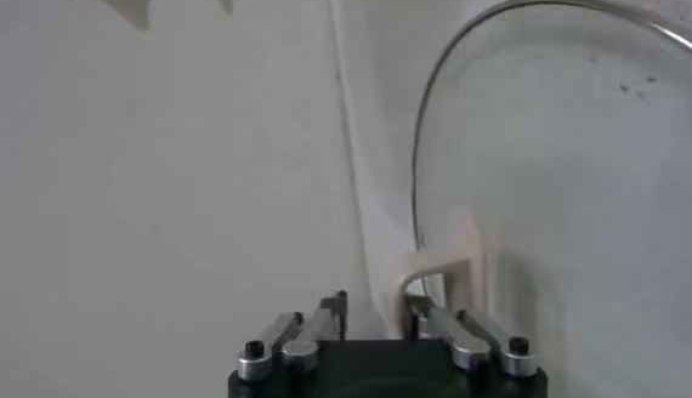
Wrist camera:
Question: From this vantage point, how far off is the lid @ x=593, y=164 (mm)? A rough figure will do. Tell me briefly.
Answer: About 151 mm from the camera.

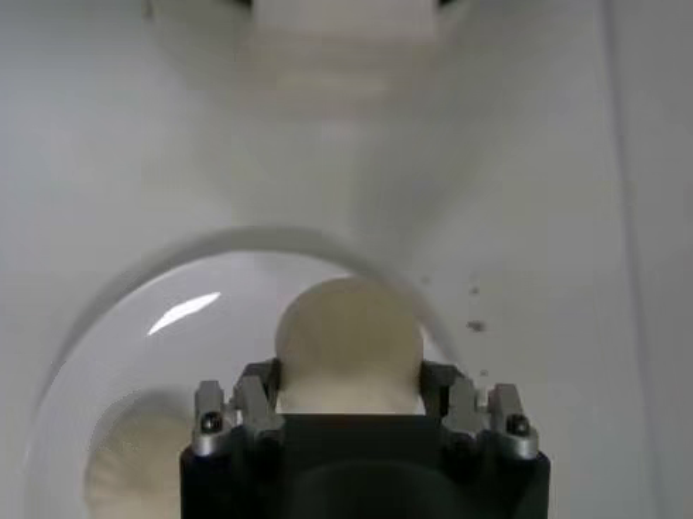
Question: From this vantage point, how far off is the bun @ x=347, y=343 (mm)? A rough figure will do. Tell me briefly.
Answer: About 221 mm from the camera.

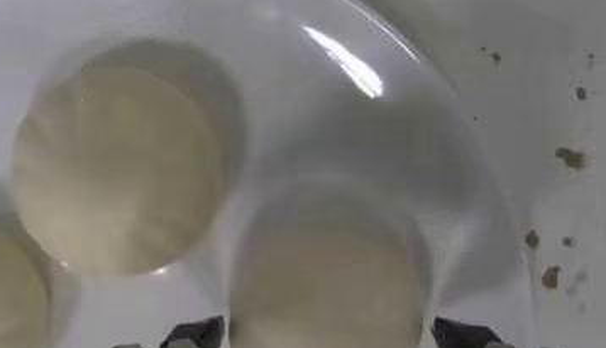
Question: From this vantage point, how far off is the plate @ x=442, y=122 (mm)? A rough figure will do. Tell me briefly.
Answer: About 226 mm from the camera.

